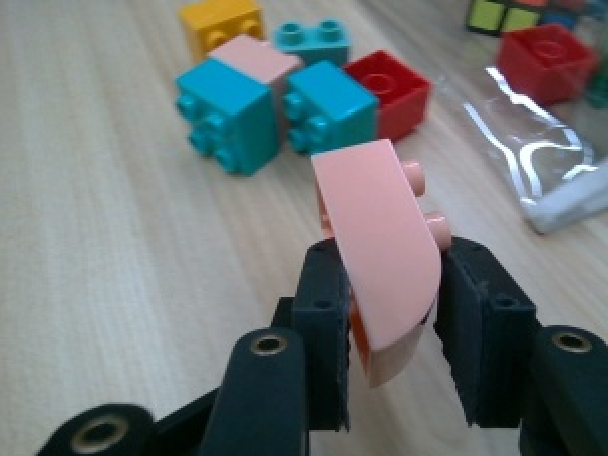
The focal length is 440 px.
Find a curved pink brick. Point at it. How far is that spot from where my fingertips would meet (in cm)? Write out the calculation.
Where the fingertips would meet: pixel (393, 274), depth: about 11.2 cm
Curved pink brick: pixel (382, 228), depth: about 9.5 cm
Ahead = object depth - fingertip depth = 9.5 - 11.2 = -1.7 cm
Right of the fingertips: about -0.4 cm
Down from the fingertips: about -1.1 cm
Distance = sqrt(ahead^2 + right^2 + down^2) = sqrt((-1.7)^2 + (-0.4)^2 + (-1.1)^2) = 2.1 cm
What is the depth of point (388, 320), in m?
0.09
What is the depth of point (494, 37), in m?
0.24
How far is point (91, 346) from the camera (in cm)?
13.5
